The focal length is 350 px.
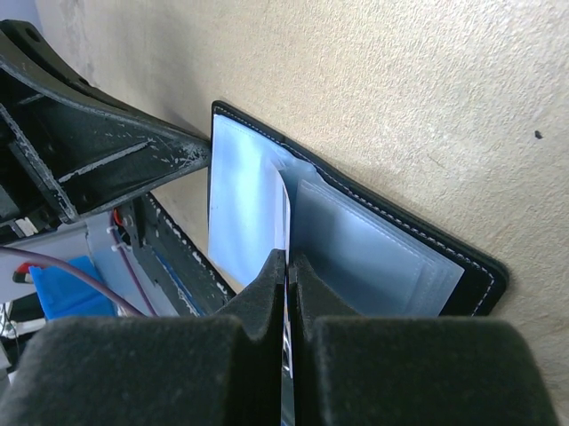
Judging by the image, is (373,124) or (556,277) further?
(373,124)

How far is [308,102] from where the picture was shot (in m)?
0.14

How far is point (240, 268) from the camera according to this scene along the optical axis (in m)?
0.21

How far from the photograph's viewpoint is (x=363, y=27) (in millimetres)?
109

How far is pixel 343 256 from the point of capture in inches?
5.64

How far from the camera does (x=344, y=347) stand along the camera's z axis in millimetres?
33

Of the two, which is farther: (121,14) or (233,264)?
(121,14)

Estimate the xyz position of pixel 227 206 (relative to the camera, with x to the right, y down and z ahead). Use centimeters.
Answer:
(-3.6, -0.6, 20.0)

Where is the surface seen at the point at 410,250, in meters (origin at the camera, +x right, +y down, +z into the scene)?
(0.040, 0.011, 0.117)

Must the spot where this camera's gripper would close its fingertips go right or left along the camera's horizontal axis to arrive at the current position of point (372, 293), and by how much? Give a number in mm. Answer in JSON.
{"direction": "right", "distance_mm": 33}

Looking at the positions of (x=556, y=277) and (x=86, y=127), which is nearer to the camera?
(x=556, y=277)

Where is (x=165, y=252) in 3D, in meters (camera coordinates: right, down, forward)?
(-0.123, 0.034, 0.343)

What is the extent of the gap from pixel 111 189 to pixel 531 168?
0.632 feet

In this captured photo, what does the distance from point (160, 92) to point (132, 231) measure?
0.651 feet

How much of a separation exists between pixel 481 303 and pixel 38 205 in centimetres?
20.4

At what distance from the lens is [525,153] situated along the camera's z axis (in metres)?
0.09

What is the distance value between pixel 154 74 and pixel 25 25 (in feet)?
0.25

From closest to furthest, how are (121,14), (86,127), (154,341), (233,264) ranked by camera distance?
(154,341) → (86,127) → (233,264) → (121,14)

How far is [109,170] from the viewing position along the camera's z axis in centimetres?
18.9

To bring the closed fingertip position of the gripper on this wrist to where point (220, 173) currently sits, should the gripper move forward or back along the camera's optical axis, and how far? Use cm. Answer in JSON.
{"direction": "forward", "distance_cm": 4.4}

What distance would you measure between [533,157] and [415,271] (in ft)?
0.16

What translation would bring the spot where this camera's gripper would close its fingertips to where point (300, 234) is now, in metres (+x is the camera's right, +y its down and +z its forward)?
(0.006, -0.008, 0.009)

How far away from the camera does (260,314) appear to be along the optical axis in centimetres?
7.9

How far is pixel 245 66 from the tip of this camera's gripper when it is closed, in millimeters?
89

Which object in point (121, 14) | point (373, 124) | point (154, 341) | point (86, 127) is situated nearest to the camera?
point (154, 341)

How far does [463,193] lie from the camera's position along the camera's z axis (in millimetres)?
101

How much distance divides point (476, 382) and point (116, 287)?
730mm
